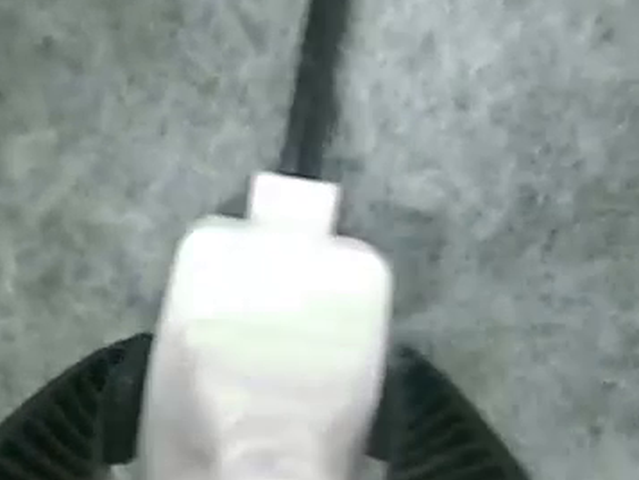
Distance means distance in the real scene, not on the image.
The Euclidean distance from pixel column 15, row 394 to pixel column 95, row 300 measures 0.8 inches.
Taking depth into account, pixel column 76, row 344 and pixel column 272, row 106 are 1.9 inches apart.
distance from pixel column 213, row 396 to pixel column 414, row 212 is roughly 1.5 inches
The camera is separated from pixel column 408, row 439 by 4.1 inches.
